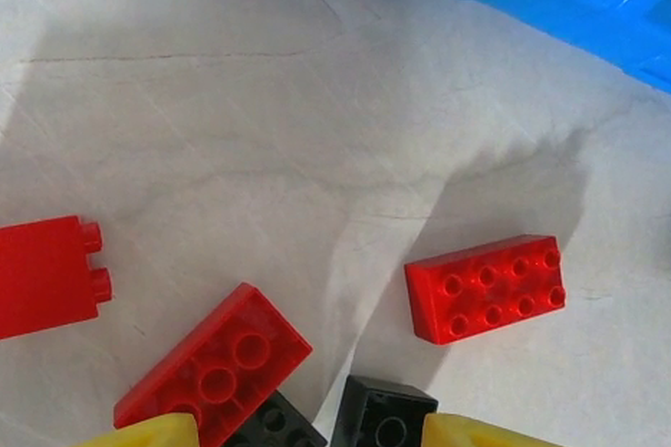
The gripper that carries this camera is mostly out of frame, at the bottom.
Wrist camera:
How far in the gripper's pointing direction does the red block seen at (20,279) lie beyond the fingertips?
(A) 2 cm
(B) 3 cm
(C) 7 cm
(D) 4 cm
(C) 7 cm
How far from the tips of my gripper is the red lego seen at (237,355)?
(A) 5 cm
(B) 3 cm
(C) 11 cm
(D) 7 cm
(C) 11 cm
How far is the red block seen at (20,279) laterally from where the fingertips are?
(A) right: 8 cm
(B) left: 8 cm
(B) left: 8 cm
